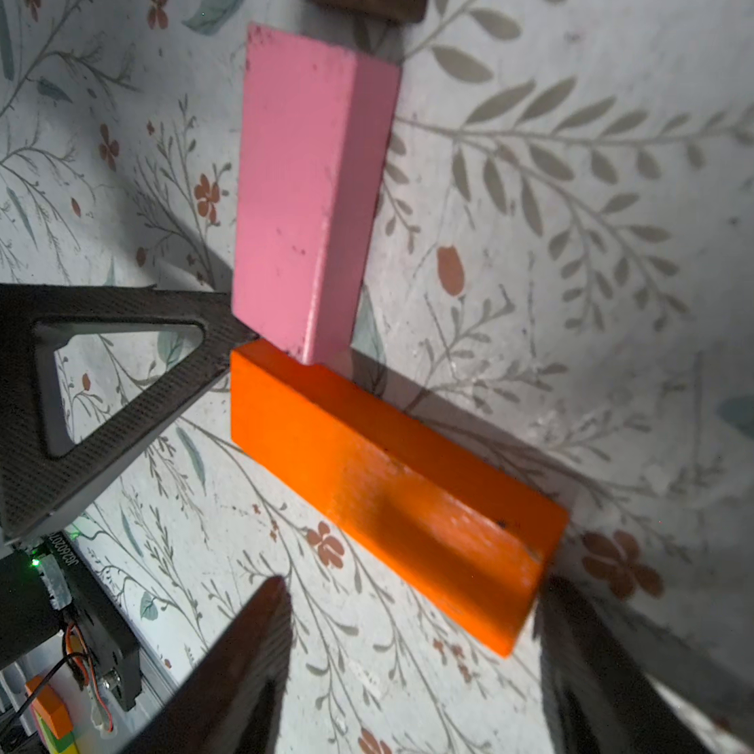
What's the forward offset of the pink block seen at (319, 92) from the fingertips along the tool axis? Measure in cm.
3.1cm

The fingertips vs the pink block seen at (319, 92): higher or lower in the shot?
Lower

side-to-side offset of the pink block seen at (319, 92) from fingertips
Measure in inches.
Left by 0.7in

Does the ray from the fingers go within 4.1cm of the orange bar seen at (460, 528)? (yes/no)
Yes

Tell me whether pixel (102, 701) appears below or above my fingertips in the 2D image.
Below

